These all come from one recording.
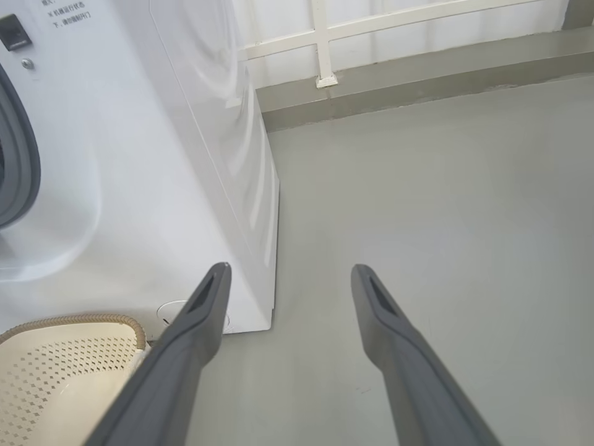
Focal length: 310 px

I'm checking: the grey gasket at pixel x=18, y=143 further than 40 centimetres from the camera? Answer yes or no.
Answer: no
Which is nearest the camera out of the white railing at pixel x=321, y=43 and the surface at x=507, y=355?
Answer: the surface at x=507, y=355
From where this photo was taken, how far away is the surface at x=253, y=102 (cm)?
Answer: about 56.5 centimetres
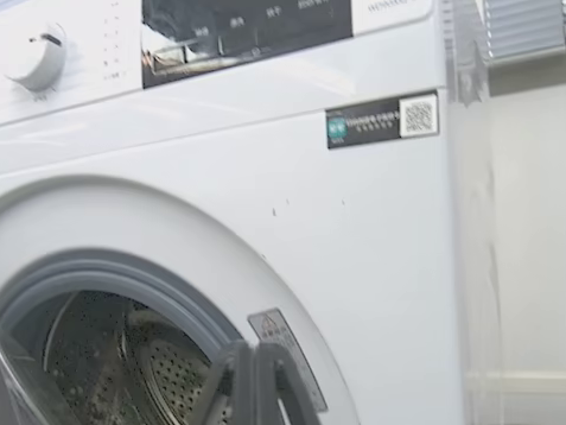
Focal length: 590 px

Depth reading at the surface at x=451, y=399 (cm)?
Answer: about 32.8 centimetres
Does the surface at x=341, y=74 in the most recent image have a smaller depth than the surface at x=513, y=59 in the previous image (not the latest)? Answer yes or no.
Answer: yes
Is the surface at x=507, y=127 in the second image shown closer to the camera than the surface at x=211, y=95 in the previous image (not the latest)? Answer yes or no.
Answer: no
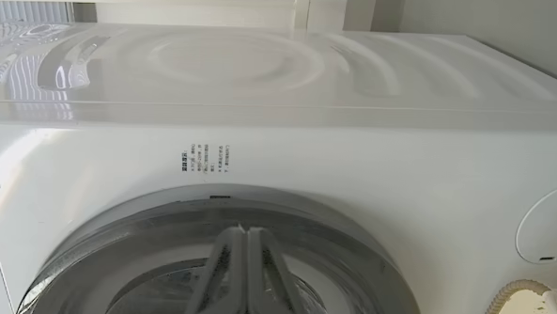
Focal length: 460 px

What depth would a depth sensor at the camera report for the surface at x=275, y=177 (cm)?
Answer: about 43.2 centimetres
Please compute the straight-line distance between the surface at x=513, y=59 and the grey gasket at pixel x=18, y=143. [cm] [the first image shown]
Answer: about 112.7 centimetres
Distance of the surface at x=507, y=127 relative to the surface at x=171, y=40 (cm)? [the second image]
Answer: about 85.8 centimetres
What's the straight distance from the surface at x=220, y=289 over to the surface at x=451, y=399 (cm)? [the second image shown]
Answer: about 15.5 centimetres
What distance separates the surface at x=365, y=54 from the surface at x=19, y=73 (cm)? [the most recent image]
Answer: about 43.0 centimetres
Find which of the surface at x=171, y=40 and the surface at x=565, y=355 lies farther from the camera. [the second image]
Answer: the surface at x=565, y=355
